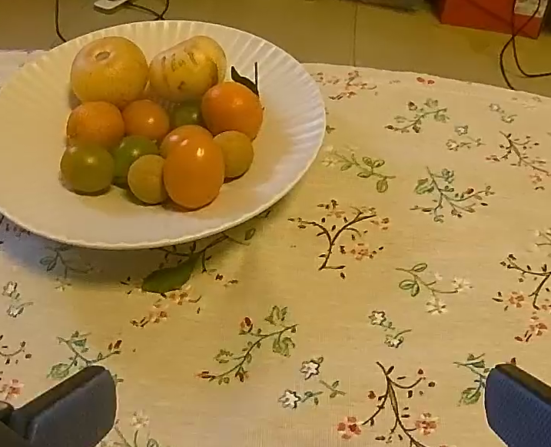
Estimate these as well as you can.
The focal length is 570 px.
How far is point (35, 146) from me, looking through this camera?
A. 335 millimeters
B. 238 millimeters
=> A
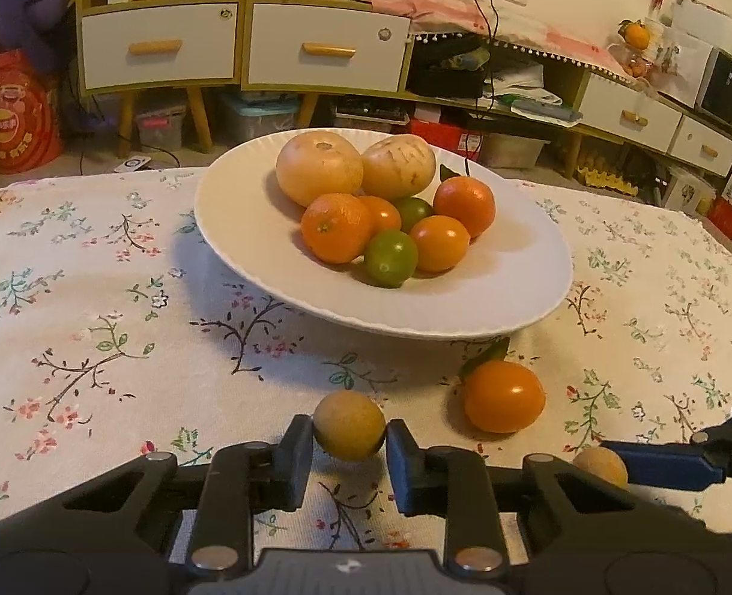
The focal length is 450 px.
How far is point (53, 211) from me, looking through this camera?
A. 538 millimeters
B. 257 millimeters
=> B
